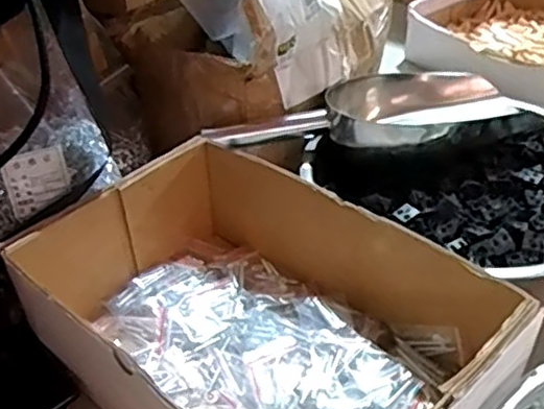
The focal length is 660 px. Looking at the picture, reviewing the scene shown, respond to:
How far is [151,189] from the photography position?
1.685ft

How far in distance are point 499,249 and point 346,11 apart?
251 mm

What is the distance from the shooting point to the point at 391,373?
1.411 feet

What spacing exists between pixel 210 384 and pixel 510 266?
0.720 feet

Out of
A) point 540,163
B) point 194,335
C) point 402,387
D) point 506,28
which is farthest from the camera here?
point 506,28

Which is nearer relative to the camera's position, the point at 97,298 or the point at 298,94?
the point at 97,298

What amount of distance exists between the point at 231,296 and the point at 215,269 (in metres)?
0.039

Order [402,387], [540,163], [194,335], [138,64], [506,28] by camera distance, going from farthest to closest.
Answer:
1. [506,28]
2. [138,64]
3. [540,163]
4. [194,335]
5. [402,387]

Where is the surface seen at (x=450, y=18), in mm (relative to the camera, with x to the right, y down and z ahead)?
(221, -233, 869)

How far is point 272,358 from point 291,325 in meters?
0.039

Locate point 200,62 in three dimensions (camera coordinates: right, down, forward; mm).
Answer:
(-59, -117, 545)

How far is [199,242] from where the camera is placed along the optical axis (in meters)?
0.563

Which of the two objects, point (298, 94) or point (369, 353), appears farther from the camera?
point (298, 94)

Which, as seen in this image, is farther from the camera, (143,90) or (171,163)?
(143,90)

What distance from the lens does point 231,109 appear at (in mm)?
575

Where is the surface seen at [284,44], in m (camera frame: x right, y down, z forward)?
(0.009, -0.127, 0.535)

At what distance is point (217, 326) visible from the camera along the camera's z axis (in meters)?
0.483

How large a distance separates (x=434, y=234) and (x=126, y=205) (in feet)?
0.749

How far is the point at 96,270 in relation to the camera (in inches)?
19.32

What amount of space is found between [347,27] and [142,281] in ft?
0.926

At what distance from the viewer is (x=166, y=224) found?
1.758ft

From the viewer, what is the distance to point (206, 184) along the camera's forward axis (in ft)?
1.807

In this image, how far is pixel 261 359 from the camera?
17.40 inches
